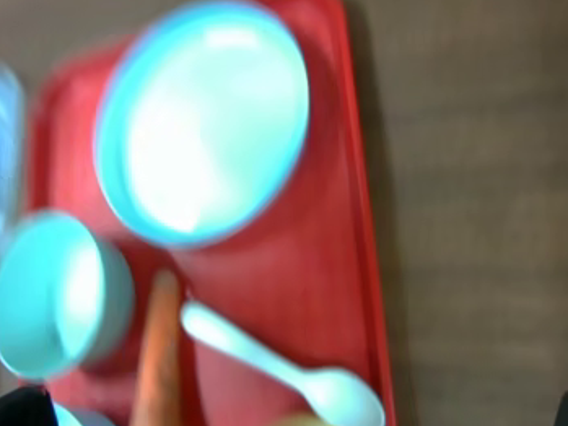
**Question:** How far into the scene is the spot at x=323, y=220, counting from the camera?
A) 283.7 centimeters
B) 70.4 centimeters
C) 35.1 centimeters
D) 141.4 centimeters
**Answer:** C

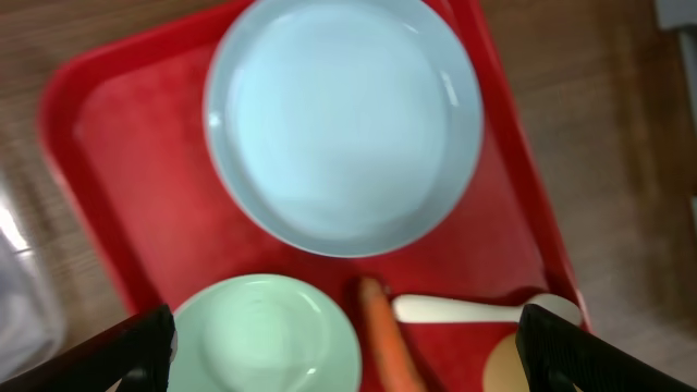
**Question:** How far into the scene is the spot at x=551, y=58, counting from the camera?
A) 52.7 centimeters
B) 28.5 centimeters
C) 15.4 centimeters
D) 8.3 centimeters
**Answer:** B

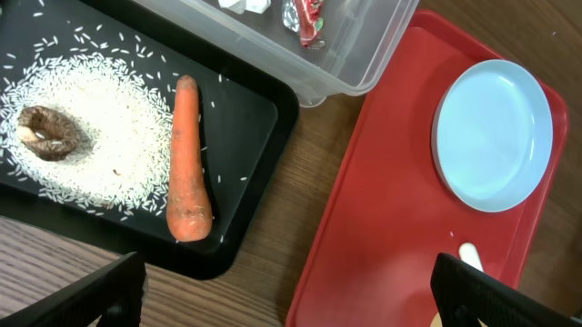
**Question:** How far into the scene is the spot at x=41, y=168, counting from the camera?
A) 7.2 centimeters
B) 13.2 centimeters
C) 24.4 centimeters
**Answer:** C

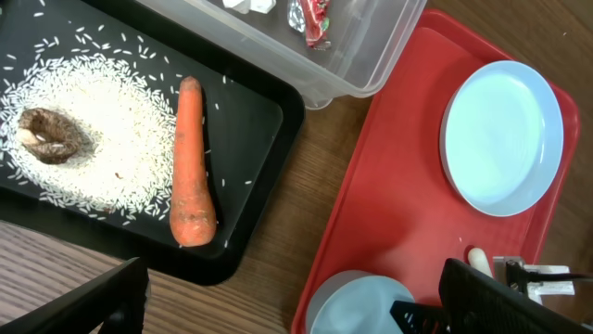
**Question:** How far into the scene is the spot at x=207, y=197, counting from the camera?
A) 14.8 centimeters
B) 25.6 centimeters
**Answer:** B

